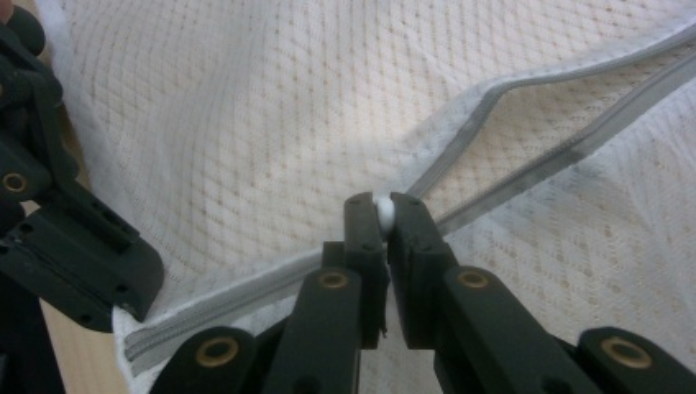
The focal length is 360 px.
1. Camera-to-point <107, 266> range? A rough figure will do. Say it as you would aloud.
ten centimetres
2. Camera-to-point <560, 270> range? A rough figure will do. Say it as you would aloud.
twelve centimetres
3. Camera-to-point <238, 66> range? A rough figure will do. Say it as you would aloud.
sixteen centimetres
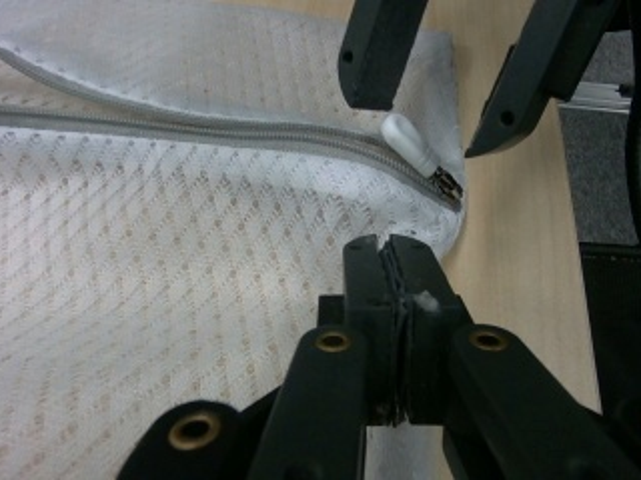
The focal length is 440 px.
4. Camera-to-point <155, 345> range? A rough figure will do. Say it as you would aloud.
eleven centimetres
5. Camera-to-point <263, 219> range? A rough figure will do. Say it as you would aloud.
thirteen centimetres
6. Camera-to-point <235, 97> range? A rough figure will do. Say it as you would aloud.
sixteen centimetres
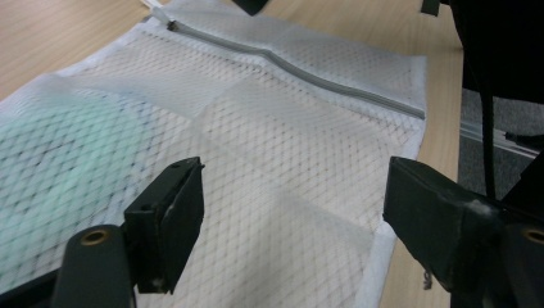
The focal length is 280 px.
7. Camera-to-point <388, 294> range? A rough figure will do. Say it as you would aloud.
fifteen centimetres
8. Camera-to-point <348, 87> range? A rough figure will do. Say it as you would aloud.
twenty-five centimetres
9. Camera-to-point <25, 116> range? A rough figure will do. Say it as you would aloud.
nineteen centimetres
